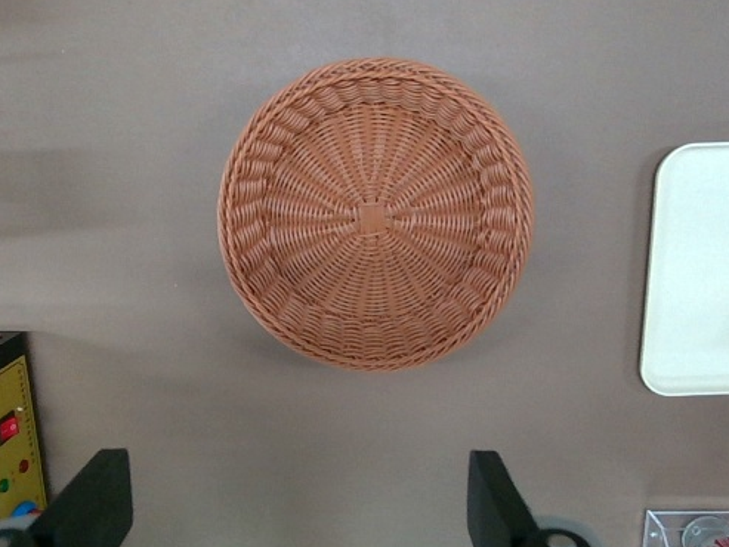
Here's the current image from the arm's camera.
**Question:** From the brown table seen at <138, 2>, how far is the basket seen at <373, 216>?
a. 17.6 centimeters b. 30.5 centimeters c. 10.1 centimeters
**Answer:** b

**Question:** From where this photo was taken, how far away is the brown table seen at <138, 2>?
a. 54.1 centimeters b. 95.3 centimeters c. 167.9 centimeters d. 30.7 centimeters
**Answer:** a

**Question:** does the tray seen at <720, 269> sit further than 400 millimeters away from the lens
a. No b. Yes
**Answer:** b

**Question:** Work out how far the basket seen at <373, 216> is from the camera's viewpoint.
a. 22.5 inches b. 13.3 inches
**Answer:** a

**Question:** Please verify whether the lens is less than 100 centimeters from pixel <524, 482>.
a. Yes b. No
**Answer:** a

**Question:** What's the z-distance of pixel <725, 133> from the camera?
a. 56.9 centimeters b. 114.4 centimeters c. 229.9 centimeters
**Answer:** a

